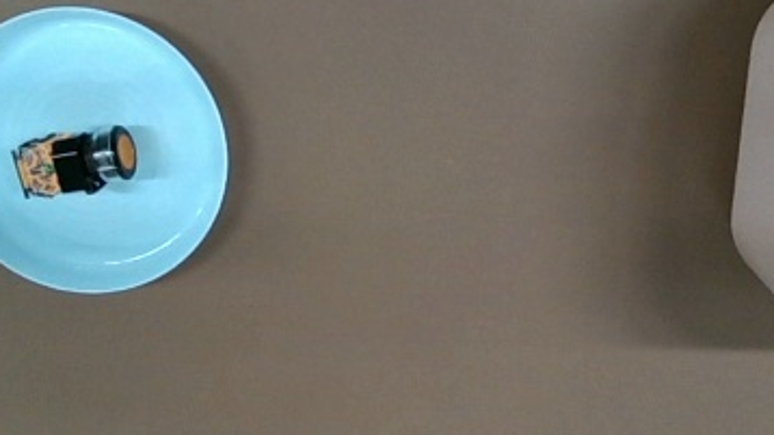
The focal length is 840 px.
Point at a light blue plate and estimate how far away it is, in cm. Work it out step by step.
Pixel: (59, 70)
Endpoints: (81, 9), (81, 291)
Size in the image = 291 - 9 = 282 px
Actual size ~ 18.2 cm
Depth = focal length * actual size / size in the image = 840 * 18.2 / 282 = 54.2 cm
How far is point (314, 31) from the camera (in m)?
0.523
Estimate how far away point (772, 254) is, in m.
0.445
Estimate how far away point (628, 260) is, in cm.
55.7
